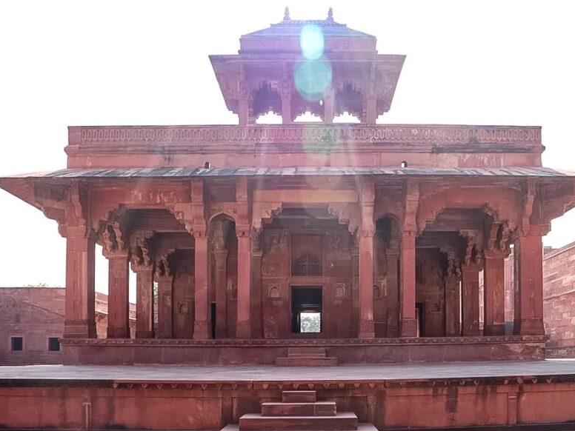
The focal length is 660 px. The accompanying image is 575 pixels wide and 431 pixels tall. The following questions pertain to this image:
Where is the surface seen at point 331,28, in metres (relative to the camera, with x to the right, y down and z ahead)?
(1.35, -5.71, 19.99)

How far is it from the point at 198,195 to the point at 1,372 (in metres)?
5.62

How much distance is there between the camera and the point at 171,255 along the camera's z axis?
2030 centimetres

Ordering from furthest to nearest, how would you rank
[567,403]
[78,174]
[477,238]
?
[477,238], [78,174], [567,403]

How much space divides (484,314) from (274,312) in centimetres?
585

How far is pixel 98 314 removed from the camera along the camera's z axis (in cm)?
3149

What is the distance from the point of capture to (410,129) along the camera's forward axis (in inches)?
647

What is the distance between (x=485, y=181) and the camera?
15155mm

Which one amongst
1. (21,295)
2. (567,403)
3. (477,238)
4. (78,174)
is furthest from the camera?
(21,295)

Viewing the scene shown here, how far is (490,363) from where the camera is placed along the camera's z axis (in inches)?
532

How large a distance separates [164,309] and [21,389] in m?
10.4

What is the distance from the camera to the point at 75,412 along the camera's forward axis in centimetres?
971

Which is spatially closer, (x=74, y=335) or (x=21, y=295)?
(x=74, y=335)

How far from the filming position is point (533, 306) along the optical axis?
50.0 ft

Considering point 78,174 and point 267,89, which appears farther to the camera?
point 267,89

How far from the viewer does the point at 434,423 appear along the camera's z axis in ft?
30.8

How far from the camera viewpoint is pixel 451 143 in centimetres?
1623

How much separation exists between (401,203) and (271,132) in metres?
3.75

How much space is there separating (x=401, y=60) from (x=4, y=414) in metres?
13.6

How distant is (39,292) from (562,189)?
26.0m

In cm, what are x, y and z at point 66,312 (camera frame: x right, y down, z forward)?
(-520, 228, 1561)

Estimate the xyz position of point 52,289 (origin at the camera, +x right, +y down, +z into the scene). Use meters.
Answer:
(-11.69, 3.71, 33.10)

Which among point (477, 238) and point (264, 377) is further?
point (477, 238)
